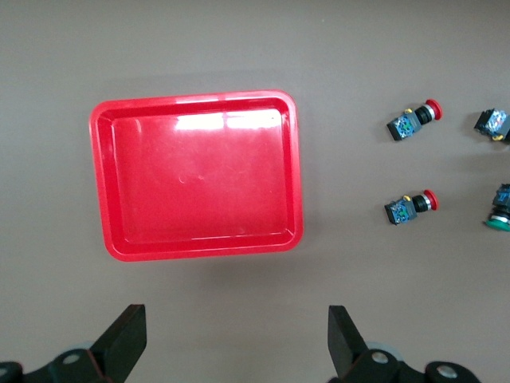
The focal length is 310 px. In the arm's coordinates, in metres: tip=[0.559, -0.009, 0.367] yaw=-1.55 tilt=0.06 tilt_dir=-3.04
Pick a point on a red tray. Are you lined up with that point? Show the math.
Red tray: pixel (100, 176)
Going straight down, the gripper lands at: (250, 199)
Offset right in the image ≈ -0.244 m
Offset up in the image ≈ 0.047 m
Image right, in the arm's axes = (cos(yaw), sin(yaw)) = (cos(-1.55), sin(-1.55)) = (0.021, -1.000)
Image up, in the arm's axes = (-sin(yaw), cos(yaw)) = (1.000, 0.021)
Move = offset right × image right + offset up × image up = -0.244 × (0.021, -1.000) + 0.047 × (1.000, 0.021) = (0.042, 0.245) m
Goal = tip + move = (0.559, -0.009) + (0.042, 0.245) = (0.601, 0.236) m
Distance to move = √(0.042² + 0.245²) = 0.249 m
Lined up (within 0.02 m)? 0.249 ≥ 0.02, so no
